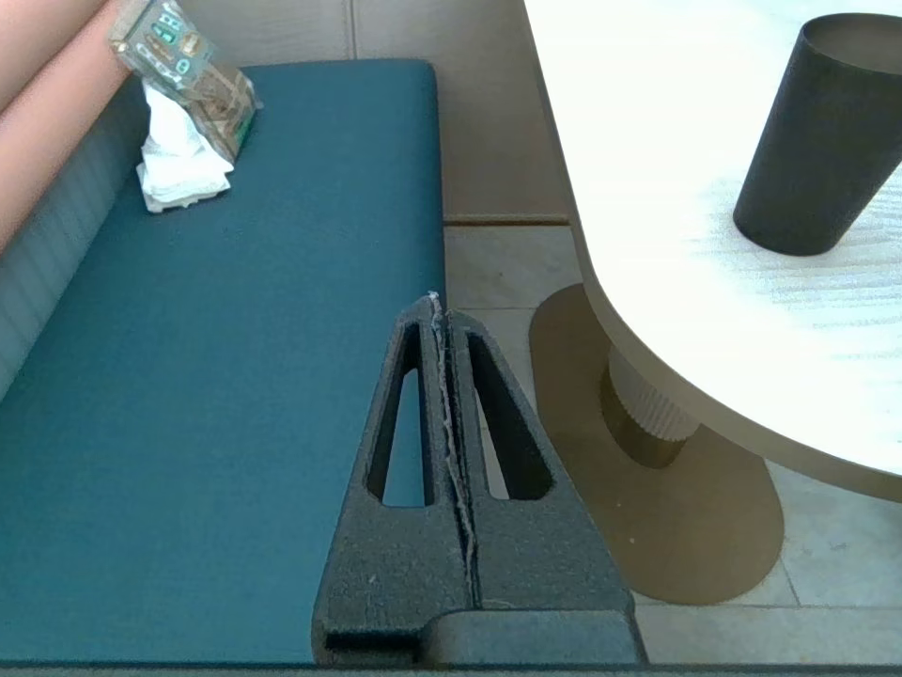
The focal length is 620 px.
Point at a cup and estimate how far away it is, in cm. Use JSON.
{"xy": [838, 132], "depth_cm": 31.6}
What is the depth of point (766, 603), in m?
0.943
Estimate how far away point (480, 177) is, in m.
1.569
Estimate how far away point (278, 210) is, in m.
0.939
